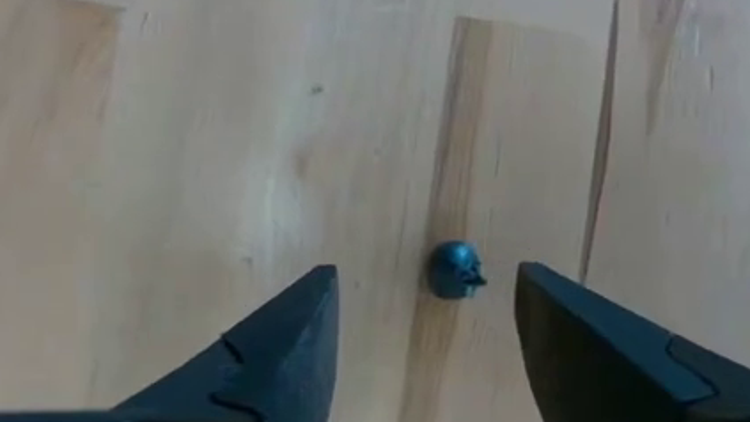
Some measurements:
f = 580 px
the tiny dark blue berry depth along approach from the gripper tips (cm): 4
